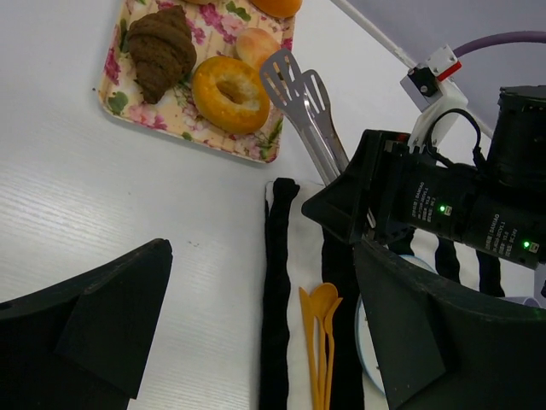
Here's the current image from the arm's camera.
Euclidean the tray at (174, 120)–the bread at (229, 92) (meters): 0.070
the point at (7, 253) camera depth (meters): 0.288
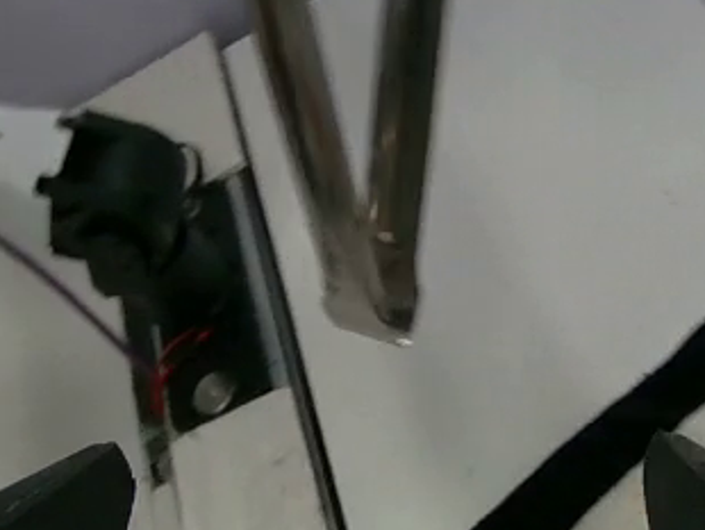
Euclidean the point at (365, 415)–the point at (92, 3) (meters): 0.461
the point at (217, 490) camera depth (meters): 0.535
